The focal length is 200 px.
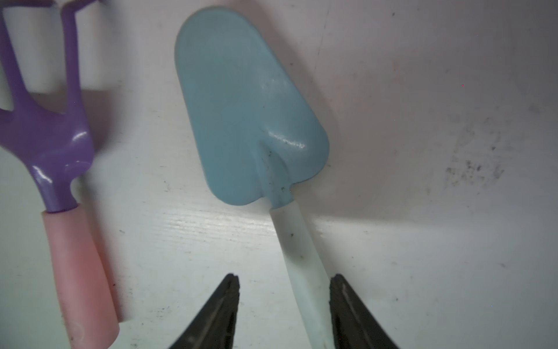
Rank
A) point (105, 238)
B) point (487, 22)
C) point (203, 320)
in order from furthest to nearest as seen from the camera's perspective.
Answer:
point (105, 238) → point (487, 22) → point (203, 320)

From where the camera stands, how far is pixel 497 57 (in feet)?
0.342

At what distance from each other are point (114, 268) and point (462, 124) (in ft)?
0.800

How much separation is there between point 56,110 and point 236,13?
117 mm

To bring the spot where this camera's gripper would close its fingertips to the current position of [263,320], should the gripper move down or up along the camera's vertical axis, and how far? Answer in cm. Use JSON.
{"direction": "down", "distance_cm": 5.4}

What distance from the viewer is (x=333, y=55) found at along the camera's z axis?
10.5cm

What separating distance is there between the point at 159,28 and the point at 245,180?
0.286 ft

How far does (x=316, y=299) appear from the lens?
0.346ft

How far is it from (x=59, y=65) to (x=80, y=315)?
141mm

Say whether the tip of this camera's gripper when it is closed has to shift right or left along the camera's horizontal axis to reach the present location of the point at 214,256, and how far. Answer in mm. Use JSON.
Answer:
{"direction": "left", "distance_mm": 47}

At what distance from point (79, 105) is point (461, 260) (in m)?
0.240

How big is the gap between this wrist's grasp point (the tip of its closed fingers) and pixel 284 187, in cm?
4.6

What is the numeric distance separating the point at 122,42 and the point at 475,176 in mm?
215

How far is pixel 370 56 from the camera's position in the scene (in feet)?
0.345

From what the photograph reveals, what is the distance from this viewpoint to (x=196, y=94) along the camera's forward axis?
10.0cm

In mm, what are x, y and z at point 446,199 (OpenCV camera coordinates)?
(104, 16, 123)

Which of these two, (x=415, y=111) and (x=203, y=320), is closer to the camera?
(x=203, y=320)

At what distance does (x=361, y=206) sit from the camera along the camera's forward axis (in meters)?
0.126

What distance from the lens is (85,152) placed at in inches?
4.07

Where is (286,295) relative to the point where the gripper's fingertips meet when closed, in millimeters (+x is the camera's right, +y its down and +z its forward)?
(3, 33, 48)

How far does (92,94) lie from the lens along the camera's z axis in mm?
111

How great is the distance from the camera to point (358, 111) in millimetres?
112

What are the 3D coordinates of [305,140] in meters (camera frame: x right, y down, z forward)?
(0.013, -0.017, 0.108)

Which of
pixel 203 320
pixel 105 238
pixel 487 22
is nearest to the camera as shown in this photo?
pixel 203 320

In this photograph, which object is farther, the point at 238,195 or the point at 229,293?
the point at 238,195

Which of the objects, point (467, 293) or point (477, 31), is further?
point (467, 293)

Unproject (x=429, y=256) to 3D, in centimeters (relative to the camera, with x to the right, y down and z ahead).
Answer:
(10.1, 5.3, 13.3)
